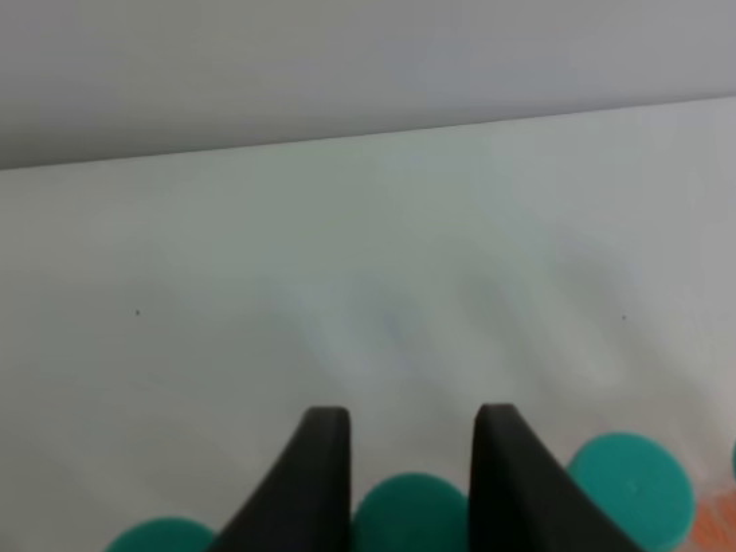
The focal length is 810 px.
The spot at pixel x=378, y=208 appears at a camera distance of 301 millimetres.
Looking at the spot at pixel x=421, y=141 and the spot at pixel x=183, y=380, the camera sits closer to the spot at pixel x=183, y=380.
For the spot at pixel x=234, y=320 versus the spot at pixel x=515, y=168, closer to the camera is the spot at pixel x=234, y=320.
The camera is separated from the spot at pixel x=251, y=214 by 290 millimetres.
